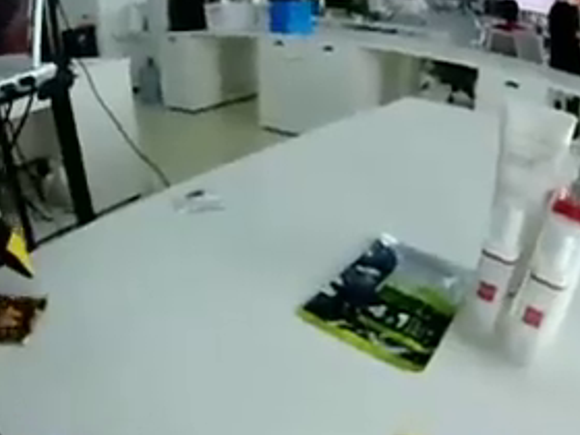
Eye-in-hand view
camera depth of the spot at (x=446, y=365) = 30 centimeters
distance from camera to the spot at (x=30, y=44) = 41 centimeters
viewer distance to the spot at (x=141, y=245) = 45 centimeters
